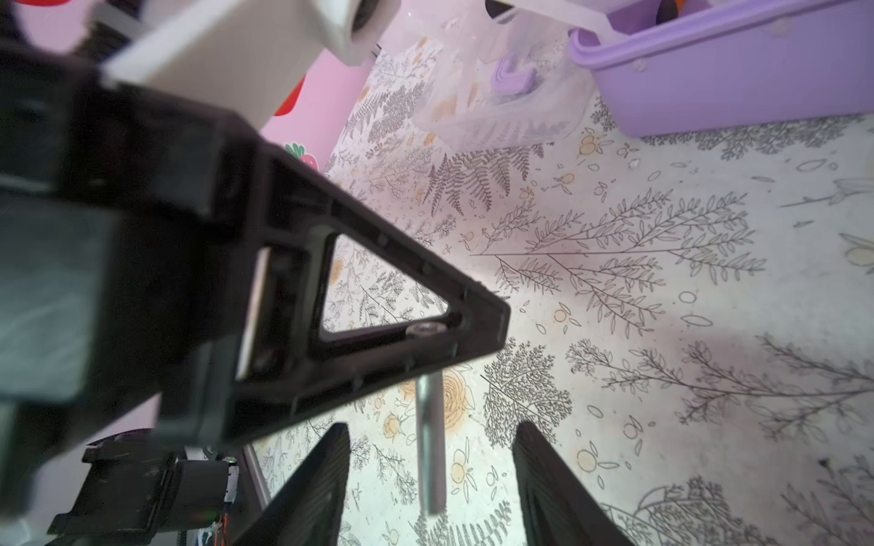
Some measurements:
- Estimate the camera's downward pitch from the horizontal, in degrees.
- 41°
